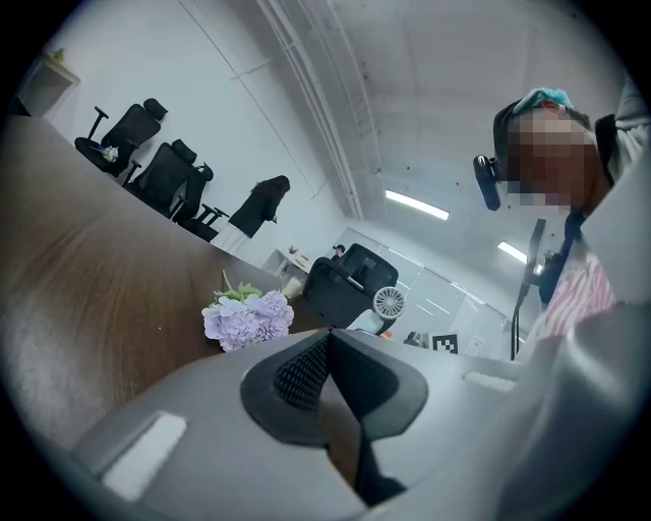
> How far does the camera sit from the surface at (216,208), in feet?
5.9 feet.
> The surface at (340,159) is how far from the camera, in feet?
8.3 feet.
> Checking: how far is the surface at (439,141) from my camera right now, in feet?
6.2 feet.
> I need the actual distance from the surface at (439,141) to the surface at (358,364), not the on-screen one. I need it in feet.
10.8 feet.
